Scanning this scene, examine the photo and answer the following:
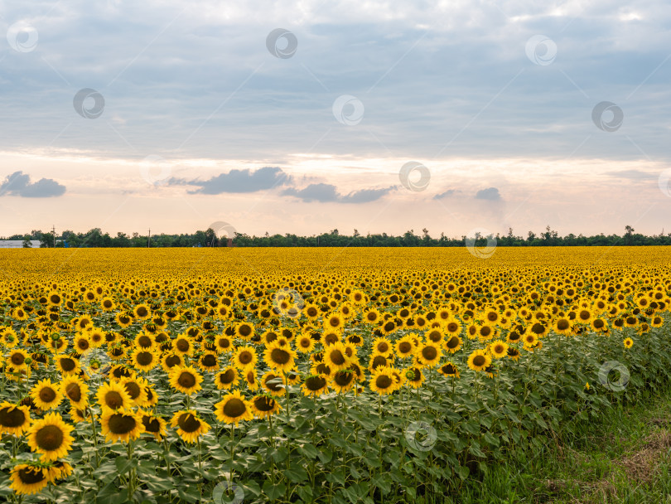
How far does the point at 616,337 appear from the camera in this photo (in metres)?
11.1

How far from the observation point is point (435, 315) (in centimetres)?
1009

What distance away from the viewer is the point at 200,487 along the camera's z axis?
499cm

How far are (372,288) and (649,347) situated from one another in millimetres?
8228

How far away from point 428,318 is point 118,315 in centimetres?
608

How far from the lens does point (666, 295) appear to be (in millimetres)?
13359

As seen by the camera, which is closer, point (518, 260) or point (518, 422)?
point (518, 422)

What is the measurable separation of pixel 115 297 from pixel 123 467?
11.1 metres

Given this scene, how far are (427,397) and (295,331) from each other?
3.13 m

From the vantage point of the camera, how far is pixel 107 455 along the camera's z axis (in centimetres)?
541

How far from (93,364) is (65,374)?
1.33m

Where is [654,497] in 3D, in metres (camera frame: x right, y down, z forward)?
(3.75, 2.88, 6.27)

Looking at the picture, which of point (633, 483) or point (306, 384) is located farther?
point (633, 483)

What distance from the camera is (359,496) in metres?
5.42

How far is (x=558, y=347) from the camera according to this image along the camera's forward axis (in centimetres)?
950

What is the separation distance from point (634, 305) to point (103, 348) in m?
12.9

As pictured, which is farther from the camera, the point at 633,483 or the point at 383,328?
the point at 383,328

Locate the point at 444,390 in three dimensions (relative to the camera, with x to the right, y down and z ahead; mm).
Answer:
(1492, 1889, 7309)

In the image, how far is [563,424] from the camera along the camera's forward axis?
850cm

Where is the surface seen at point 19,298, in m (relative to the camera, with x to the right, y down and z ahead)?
(-7.99, 1.18, 13.48)

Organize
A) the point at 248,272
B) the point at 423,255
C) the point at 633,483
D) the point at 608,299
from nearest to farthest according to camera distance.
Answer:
the point at 633,483
the point at 608,299
the point at 248,272
the point at 423,255

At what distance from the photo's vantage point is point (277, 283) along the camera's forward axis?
53.6 feet

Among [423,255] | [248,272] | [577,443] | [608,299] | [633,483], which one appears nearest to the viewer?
[633,483]
